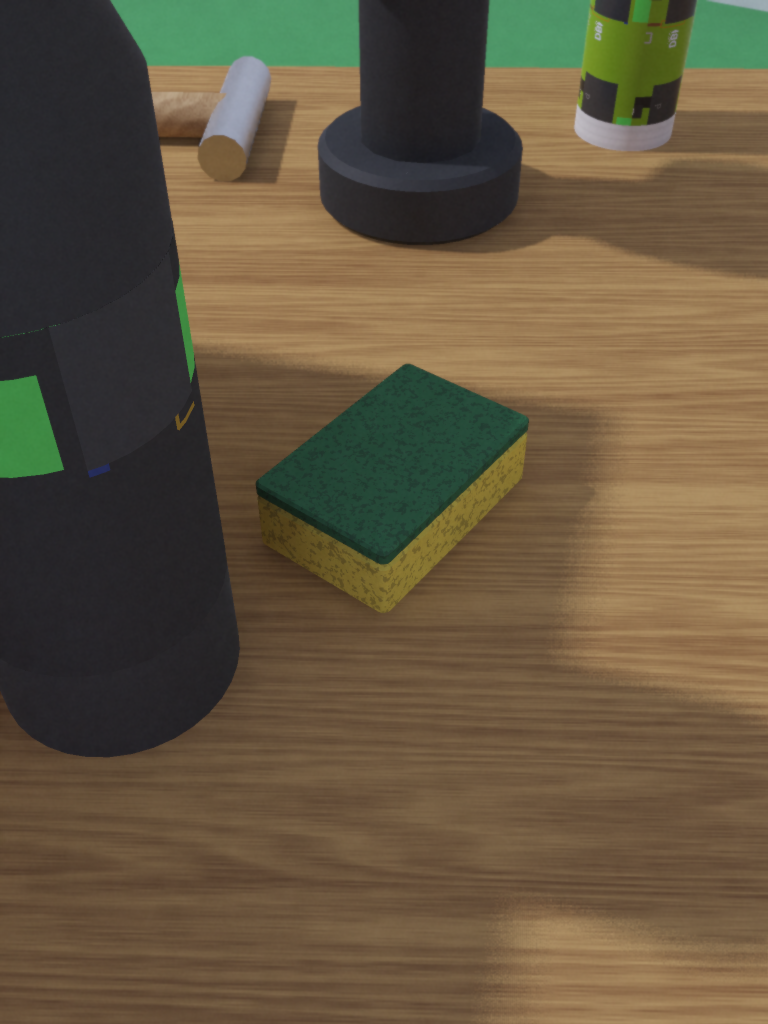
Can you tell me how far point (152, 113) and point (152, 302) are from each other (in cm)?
3.9

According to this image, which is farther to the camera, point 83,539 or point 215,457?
point 215,457

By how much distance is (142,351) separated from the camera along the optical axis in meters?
0.227

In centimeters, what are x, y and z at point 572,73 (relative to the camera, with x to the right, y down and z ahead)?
(12.4, -28.9, 67.8)

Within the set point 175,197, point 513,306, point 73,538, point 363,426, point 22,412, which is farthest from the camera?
point 175,197

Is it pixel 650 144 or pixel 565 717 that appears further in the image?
pixel 650 144

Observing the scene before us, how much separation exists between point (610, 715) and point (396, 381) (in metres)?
0.148

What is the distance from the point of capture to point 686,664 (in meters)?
0.332

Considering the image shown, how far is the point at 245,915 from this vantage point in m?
0.273

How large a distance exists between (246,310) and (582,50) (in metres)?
2.400

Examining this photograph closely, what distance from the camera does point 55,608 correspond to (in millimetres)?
260

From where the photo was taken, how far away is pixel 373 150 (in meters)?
0.516

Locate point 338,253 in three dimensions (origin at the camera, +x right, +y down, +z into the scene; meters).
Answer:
(-0.023, -0.130, 0.515)

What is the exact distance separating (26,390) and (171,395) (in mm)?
38

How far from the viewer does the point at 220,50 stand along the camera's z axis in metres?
2.568

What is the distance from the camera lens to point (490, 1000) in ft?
0.845

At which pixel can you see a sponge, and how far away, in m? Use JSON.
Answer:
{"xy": [392, 484], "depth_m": 0.348}

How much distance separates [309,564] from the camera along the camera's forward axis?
35.6 centimetres
